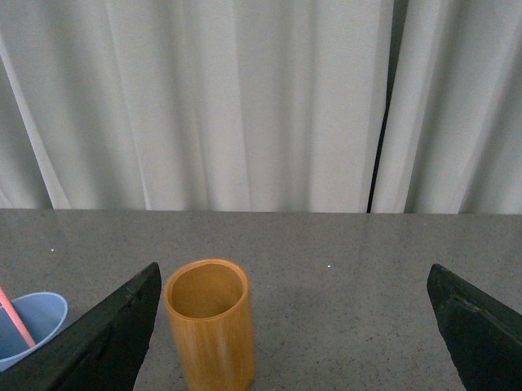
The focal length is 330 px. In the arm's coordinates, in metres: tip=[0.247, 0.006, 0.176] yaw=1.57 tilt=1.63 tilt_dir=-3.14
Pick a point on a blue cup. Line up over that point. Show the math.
Blue cup: pixel (42, 309)
Spot straight below the gripper: below the image
Error right in the image: about -0.243 m
Error up in the image: about 0.168 m
Image right, in the arm's axes = (cos(yaw), sin(yaw)) = (cos(1.57), sin(1.57)) = (0.001, 1.000)
Image up, in the arm's axes = (-sin(yaw), cos(yaw)) = (-1.000, 0.001)
Move = error right * image right + error up * image up = -0.243 * (0.001, 1.000) + 0.168 * (-1.000, 0.001) = (-0.168, -0.243) m
Target = tip + move = (0.247, 0.006) + (-0.168, -0.243) = (0.079, -0.237) m
Distance to move = sqrt((-0.168)^2 + (-0.243)^2) = 0.295 m
Lined up already (within 0.02 m)? 0.295 >= 0.02, so no
